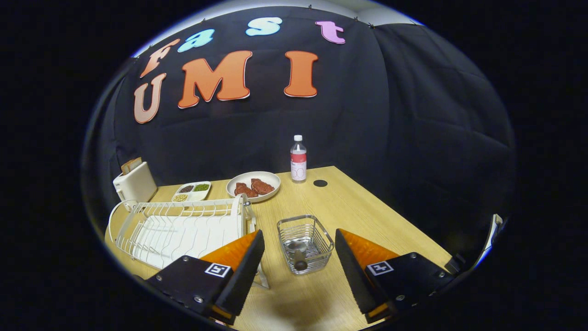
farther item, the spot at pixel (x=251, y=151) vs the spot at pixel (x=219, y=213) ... The spot at pixel (x=251, y=151)
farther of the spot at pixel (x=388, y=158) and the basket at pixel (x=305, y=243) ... The spot at pixel (x=388, y=158)
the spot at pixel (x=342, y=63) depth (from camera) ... 54.7cm
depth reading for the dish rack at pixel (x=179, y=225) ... 29.3cm
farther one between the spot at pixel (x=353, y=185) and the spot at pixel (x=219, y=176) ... The spot at pixel (x=219, y=176)
